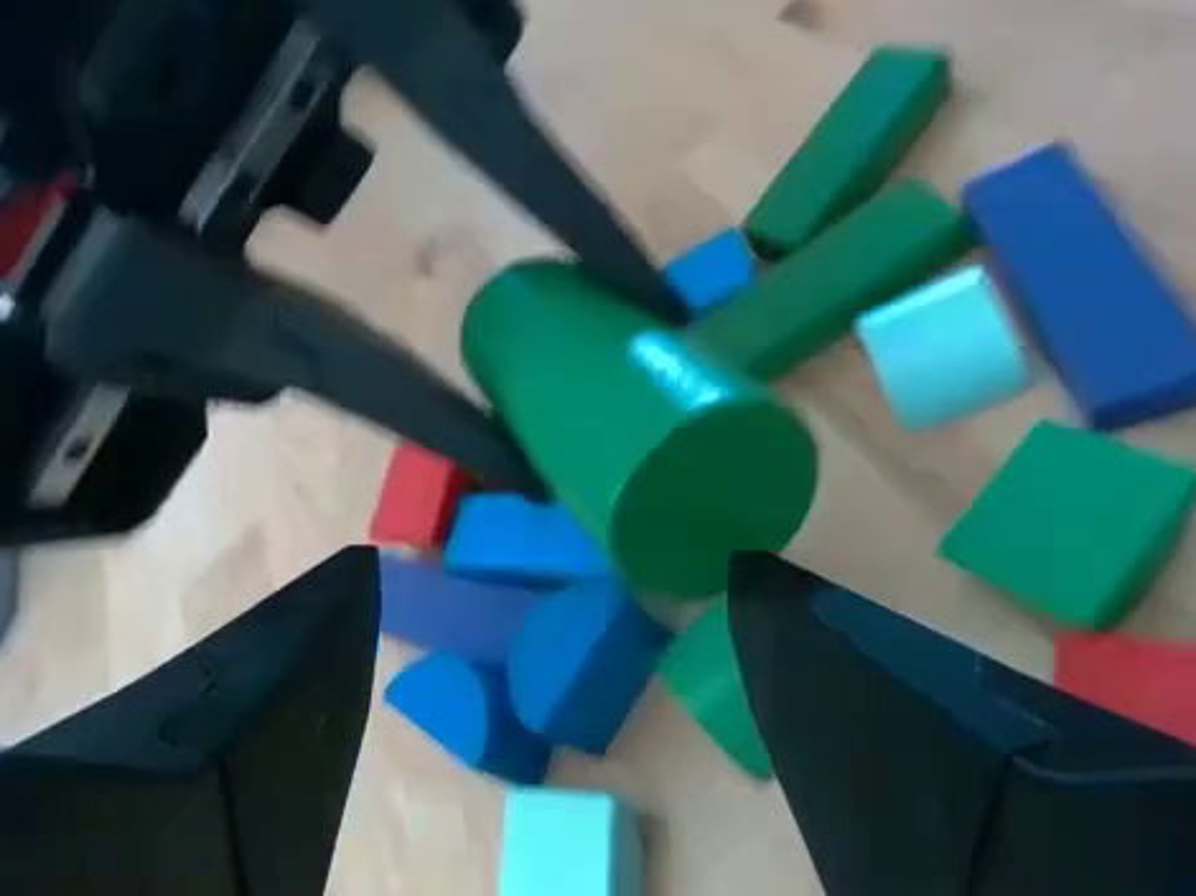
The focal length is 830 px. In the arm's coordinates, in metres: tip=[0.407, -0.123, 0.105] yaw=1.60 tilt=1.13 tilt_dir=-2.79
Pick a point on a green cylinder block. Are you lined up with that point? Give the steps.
Green cylinder block: pixel (673, 451)
Spot straight below the gripper: (811, 791)
Offset right in the image ≈ 0.022 m, after correcting for the viewing angle (in raw pixels, the point is left of the landing spot)
Offset up in the image ≈ 0.005 m
Image right, in the arm's axes = (cos(yaw), sin(yaw)) = (cos(1.60), sin(1.60)) = (-0.029, 1.000)
Image up, in the arm's axes = (-sin(yaw), cos(yaw)) = (-1.000, -0.029)
Move = offset right × image right + offset up × image up = 0.022 × (-0.029, 1.000) + 0.005 × (-1.000, -0.029) = (-0.006, 0.022) m
Target = tip + move = (0.407, -0.123) + (-0.006, 0.022) = (0.401, -0.101) m
Distance to move = √((-0.006)² + 0.022²) = 0.023 m
Lined up (within 0.02 m)? 0.023 ≥ 0.02, so no
